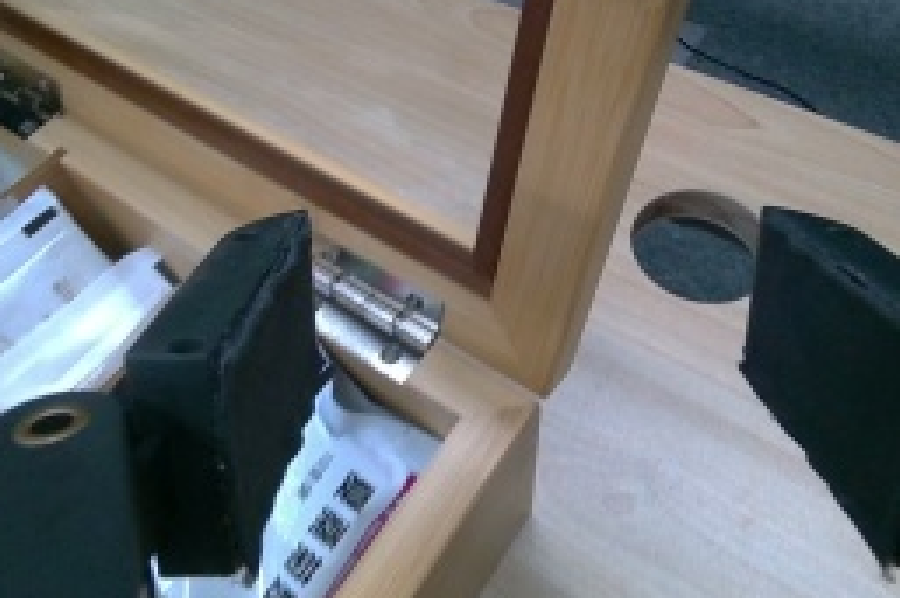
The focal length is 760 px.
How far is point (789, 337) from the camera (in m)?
0.09
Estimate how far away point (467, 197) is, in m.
0.16
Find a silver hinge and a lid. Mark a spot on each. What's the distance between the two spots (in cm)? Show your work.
Silver hinge: at (379, 319), depth ≈ 17.4 cm
Lid: at (435, 110), depth ≈ 16.2 cm
Offset across the image ≈ 4.8 cm
Depth offset = 17.4 − 16.2 = 1.2 cm
Total distance = √(offset across the image² + depth offset²) = √(4.8² + 1.2²) = 4.9 cm
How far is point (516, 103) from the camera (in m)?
0.13
